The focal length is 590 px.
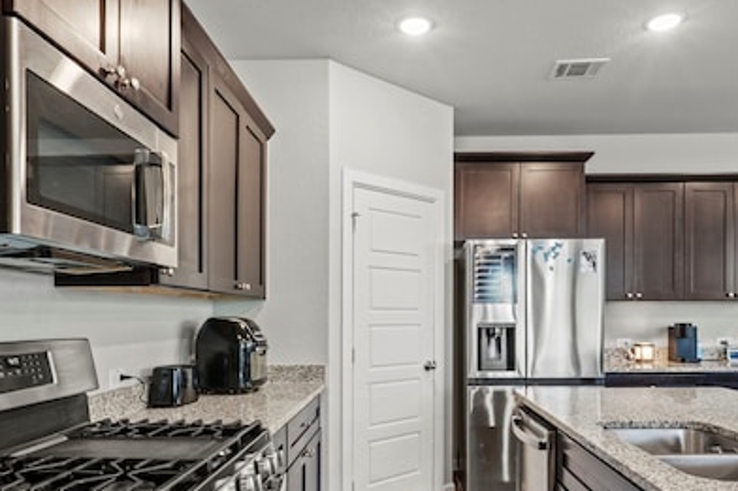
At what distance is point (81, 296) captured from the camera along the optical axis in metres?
2.10

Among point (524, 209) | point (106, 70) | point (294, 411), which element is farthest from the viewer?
point (524, 209)

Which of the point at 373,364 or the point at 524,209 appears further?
the point at 524,209

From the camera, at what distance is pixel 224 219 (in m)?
2.71

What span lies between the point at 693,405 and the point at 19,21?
243 centimetres

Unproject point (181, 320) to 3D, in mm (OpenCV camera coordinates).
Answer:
(-934, 386, 2994)

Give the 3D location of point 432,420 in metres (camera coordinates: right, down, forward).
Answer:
(0.43, 1.19, 3.88)

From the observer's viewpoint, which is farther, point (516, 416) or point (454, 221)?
point (454, 221)

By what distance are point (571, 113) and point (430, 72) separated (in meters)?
1.36

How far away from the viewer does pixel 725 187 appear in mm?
4625

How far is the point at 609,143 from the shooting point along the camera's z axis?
16.3 feet

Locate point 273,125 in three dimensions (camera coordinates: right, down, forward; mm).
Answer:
(-552, -698, 3610)

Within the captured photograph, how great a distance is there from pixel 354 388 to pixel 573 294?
1642mm

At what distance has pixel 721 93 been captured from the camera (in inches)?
158

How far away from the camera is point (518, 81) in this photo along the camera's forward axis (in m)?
3.89

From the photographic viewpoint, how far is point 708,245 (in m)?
4.59

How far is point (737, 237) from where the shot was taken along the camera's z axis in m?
4.57

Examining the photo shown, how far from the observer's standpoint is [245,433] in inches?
66.9

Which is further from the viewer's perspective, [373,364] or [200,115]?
[373,364]

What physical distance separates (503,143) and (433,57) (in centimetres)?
166

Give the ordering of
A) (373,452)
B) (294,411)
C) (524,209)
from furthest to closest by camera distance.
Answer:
(524,209), (373,452), (294,411)

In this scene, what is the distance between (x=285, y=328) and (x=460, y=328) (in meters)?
1.38

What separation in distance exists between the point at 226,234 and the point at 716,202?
12.8 ft
